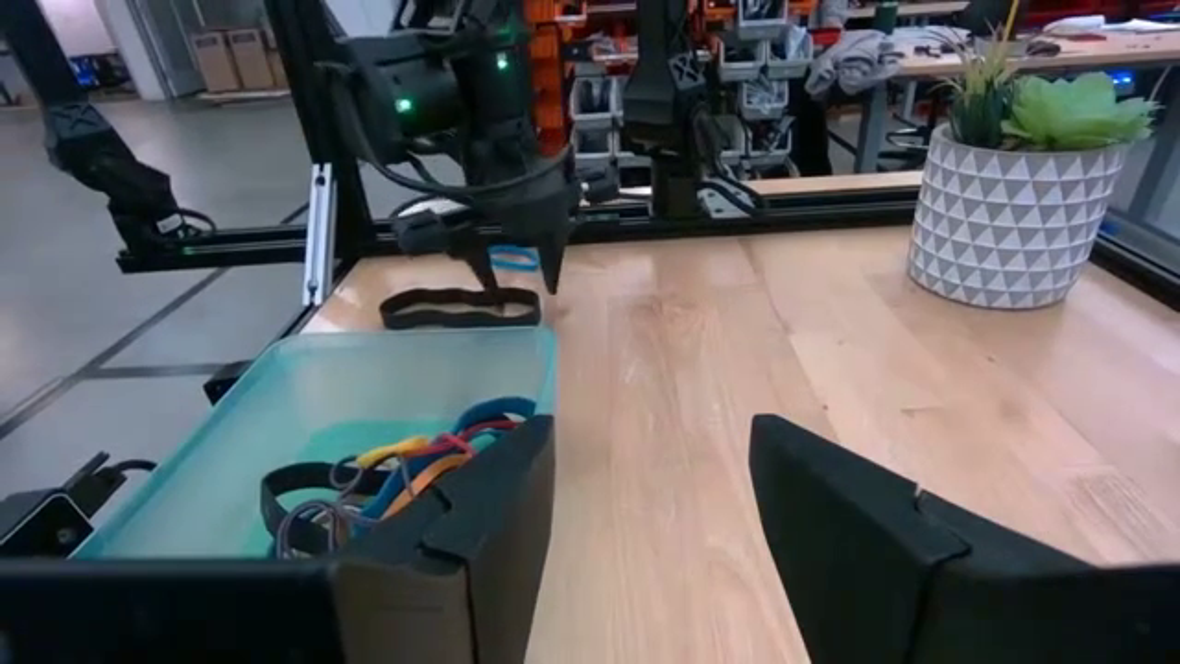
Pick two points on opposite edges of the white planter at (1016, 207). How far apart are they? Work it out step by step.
True span ≈ 12.0 cm
Edge pixels: (1005, 307), (1023, 153)
Span in the image = √((1023 − 1005)² + (307 − 153)²) = 155 px
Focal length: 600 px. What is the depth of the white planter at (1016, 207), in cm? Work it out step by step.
Depth = focal length × true span ÷ span in the image = 600 × 12.0 ÷ 155 = 46.5 cm
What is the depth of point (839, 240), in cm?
61.8
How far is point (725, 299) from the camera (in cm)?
52.6
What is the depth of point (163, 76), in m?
5.06
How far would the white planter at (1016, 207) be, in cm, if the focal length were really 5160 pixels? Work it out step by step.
Depth = focal length × true span ÷ span in the image = 5160 × 12.0 ÷ 155 = 399.5 cm
